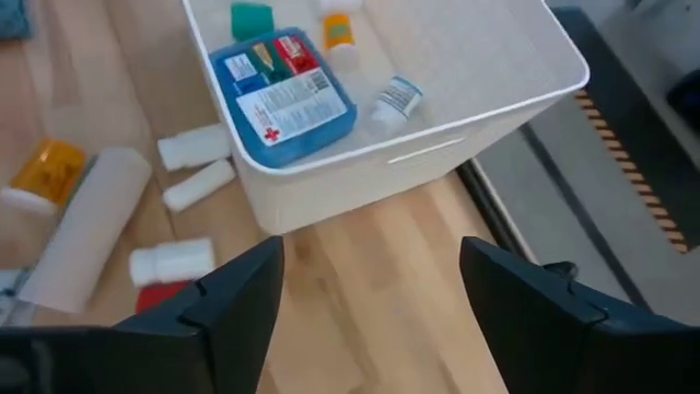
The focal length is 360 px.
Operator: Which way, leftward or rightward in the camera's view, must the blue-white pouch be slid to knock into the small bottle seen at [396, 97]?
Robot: rightward
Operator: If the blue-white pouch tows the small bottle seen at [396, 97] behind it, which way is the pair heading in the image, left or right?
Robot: left
